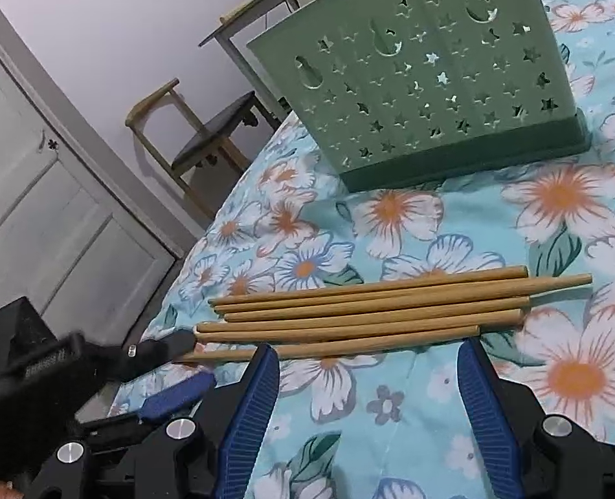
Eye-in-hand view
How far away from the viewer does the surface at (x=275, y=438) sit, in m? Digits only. 0.182
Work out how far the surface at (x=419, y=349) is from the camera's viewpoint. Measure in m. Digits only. 0.170
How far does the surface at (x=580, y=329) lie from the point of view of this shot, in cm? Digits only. 12.6
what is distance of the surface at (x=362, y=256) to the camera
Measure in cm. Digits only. 23.6
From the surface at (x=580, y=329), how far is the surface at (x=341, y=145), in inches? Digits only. 7.9
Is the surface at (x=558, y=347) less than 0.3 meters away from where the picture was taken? Yes
